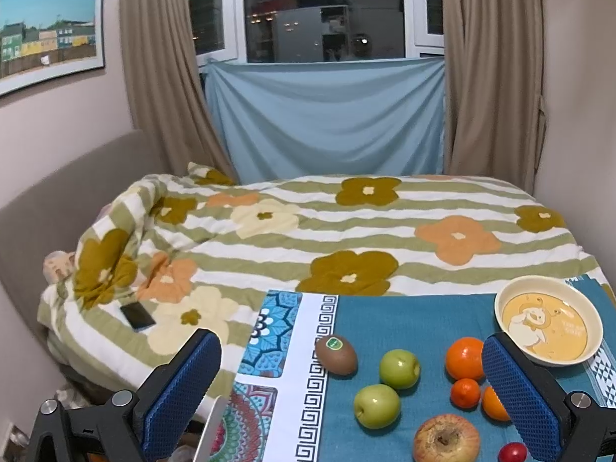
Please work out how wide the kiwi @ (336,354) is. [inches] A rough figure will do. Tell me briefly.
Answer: For the kiwi @ (336,354), the width is 2 inches.
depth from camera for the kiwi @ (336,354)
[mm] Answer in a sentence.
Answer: The distance between the lens and the kiwi @ (336,354) is 384 millimeters.
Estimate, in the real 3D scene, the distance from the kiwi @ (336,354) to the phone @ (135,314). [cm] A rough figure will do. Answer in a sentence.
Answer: A string stretched from the kiwi @ (336,354) to the phone @ (135,314) would measure 71 centimeters.
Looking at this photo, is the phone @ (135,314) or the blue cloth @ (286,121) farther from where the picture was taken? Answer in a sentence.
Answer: Of the phone @ (135,314) and the blue cloth @ (286,121), the more remote from the camera is the blue cloth.
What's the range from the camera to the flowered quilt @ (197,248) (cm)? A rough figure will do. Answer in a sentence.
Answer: The z-distance from the camera to the flowered quilt @ (197,248) is 102 centimeters.
